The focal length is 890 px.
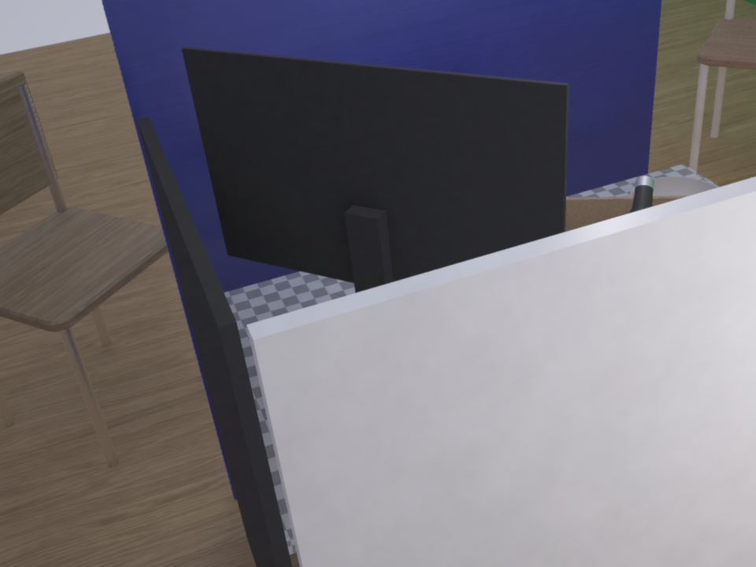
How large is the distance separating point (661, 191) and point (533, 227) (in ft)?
2.224

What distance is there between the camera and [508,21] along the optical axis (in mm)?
1745

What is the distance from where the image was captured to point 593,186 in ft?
6.654

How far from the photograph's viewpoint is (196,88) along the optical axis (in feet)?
4.389

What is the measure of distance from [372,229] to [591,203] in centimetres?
49.2

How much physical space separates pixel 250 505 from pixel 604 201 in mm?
796

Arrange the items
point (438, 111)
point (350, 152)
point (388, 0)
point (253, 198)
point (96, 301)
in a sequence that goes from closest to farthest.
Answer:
point (438, 111) < point (350, 152) < point (253, 198) < point (388, 0) < point (96, 301)

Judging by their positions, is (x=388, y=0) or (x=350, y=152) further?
(x=388, y=0)

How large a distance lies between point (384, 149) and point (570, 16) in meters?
0.756

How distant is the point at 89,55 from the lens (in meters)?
5.007

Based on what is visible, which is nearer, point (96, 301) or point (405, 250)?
point (405, 250)

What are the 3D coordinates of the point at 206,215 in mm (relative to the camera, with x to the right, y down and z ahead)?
(-330, -131, 1723)

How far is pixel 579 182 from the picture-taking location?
6.587ft

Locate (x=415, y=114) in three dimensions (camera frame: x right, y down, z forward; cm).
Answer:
(4.9, -22.3, 117.9)

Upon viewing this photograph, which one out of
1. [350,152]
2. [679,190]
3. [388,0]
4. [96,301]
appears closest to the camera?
[350,152]

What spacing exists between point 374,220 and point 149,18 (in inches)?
22.35

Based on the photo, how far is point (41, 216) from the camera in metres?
3.432

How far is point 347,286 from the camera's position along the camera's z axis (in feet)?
5.389

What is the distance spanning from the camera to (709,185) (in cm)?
171.5

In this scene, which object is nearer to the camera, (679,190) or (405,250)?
(405,250)

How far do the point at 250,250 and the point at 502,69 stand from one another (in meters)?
0.674

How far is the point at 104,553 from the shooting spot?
79.59 inches

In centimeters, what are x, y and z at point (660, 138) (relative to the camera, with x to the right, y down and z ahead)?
(109.8, -56.5, 348.0)
